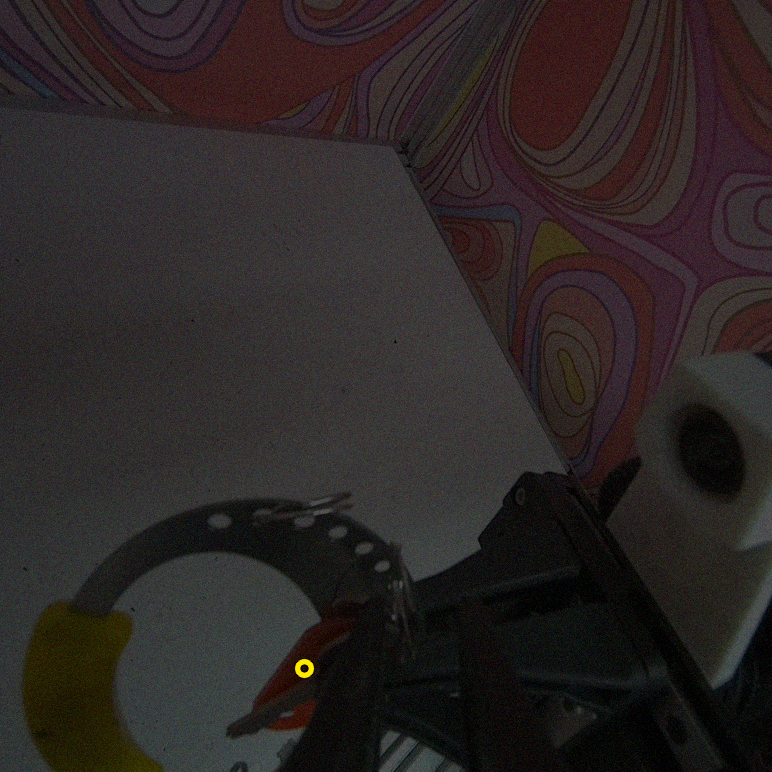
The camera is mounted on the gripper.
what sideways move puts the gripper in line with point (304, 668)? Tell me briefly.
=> Maybe 2.8 cm left.
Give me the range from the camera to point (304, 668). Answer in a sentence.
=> It's 10.5 cm away.
